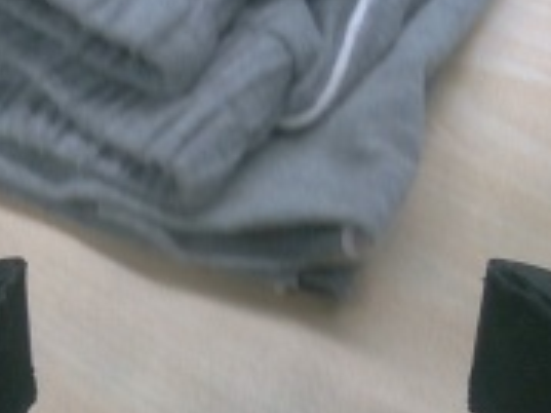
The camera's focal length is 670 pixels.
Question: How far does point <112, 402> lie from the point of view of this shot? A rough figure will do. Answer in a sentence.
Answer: Point <112, 402> lies at roughly 5in from the camera.

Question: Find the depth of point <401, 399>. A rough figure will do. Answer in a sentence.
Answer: Point <401, 399> appears at a camera distance of 5in.

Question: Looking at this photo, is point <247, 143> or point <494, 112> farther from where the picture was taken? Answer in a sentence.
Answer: From the camera's viewpoint, the farther of point <247, 143> and point <494, 112> is point <494, 112>.

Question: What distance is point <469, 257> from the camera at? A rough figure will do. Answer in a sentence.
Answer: In this image, the depth of point <469, 257> is roughly 6in.

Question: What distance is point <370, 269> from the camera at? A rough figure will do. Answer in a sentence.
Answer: The camera sees point <370, 269> at a depth of 6in.

